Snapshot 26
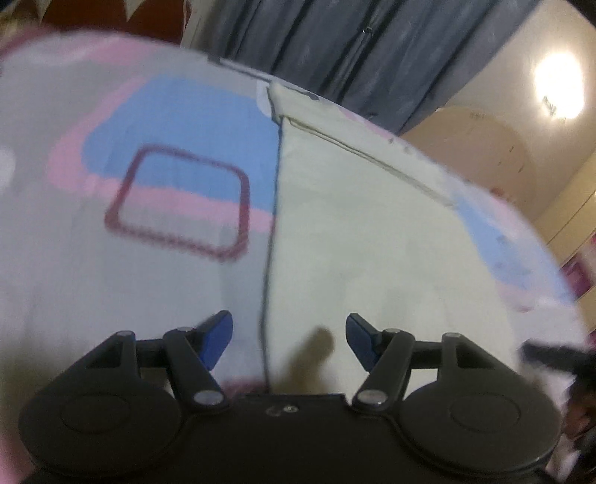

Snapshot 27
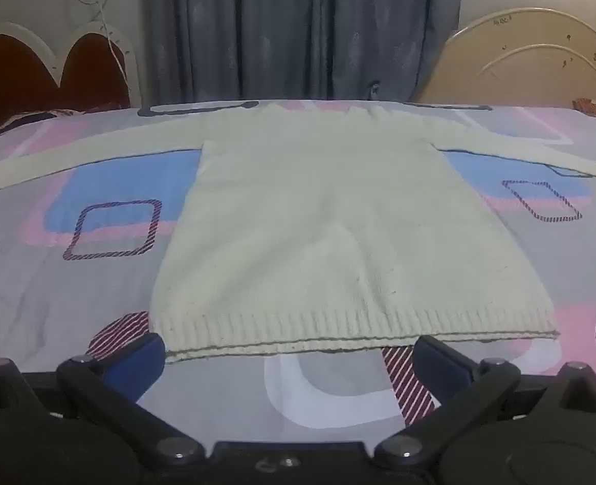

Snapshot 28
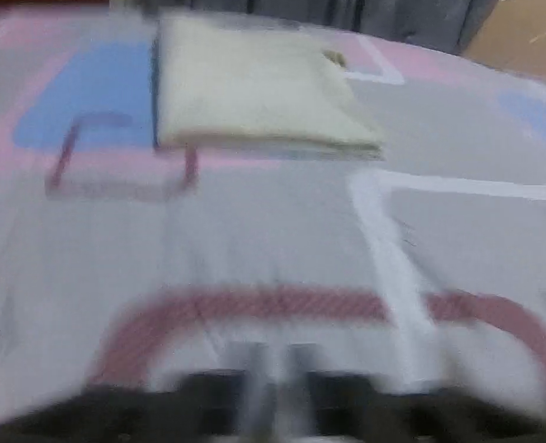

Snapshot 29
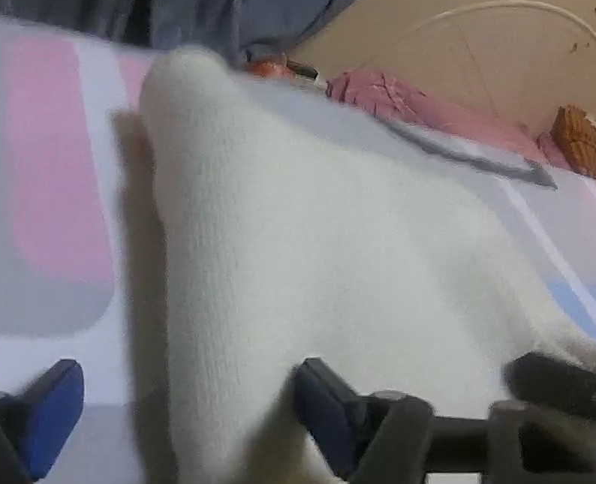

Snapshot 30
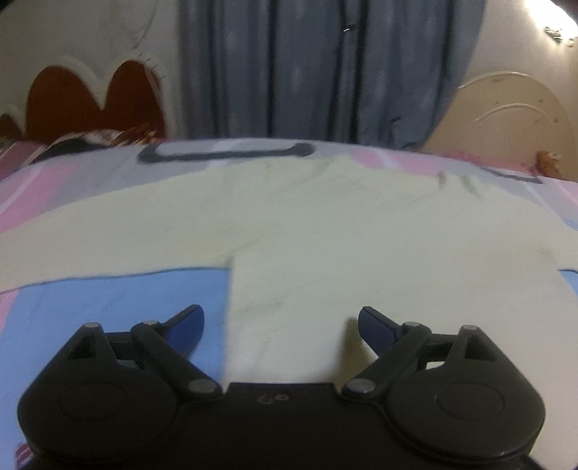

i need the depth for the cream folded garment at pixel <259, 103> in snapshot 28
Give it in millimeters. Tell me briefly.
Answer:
Maybe 349 mm.
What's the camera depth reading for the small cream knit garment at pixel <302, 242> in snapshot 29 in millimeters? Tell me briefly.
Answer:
172 mm from the camera.
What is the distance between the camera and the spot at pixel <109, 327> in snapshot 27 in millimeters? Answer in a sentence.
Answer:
The spot at pixel <109, 327> in snapshot 27 sits about 284 mm away.
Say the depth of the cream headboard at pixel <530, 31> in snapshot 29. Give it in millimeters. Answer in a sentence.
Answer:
The camera is 1474 mm from the cream headboard at pixel <530, 31> in snapshot 29.
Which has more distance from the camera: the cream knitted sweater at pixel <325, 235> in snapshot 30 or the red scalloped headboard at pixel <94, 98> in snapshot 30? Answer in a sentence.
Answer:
The red scalloped headboard is farther.
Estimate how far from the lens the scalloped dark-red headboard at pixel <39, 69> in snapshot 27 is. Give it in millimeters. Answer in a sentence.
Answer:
I'd say 1242 mm.
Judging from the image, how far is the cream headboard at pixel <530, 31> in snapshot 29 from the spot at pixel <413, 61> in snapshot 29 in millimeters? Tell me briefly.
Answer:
Just about 407 mm.
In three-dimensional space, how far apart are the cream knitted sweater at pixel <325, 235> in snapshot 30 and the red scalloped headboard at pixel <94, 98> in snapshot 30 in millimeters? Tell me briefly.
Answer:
Around 1314 mm, point to point.
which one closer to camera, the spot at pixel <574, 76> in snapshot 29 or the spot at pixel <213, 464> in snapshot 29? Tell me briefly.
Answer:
Looks like the spot at pixel <213, 464> in snapshot 29.
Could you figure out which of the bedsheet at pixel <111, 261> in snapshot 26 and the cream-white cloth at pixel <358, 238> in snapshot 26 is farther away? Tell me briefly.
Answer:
Probably the cream-white cloth.
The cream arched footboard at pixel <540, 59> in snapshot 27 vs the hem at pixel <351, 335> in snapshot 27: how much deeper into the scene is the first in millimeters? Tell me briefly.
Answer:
1200 mm behind.
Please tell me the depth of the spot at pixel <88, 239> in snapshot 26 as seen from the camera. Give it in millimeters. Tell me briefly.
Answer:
142 mm from the camera.
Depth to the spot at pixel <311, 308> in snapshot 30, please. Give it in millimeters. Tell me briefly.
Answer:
Close to 165 mm.
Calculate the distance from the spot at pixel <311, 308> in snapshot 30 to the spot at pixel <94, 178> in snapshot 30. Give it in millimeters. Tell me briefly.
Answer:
approx 311 mm
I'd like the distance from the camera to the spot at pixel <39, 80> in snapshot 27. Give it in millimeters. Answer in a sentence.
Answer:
It's about 1263 mm away.
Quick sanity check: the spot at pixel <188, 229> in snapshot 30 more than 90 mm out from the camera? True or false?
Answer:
True
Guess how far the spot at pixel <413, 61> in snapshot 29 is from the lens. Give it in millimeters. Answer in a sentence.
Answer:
The camera is 1440 mm from the spot at pixel <413, 61> in snapshot 29.
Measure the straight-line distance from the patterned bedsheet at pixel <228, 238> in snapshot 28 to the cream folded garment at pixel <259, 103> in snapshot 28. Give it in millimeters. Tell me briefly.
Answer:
About 138 mm apart.
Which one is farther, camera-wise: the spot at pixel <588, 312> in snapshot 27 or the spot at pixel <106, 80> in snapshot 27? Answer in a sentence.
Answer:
The spot at pixel <106, 80> in snapshot 27 is further away.
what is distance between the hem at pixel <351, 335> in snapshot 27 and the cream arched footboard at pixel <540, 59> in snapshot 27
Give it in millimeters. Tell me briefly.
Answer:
About 1967 mm apart.
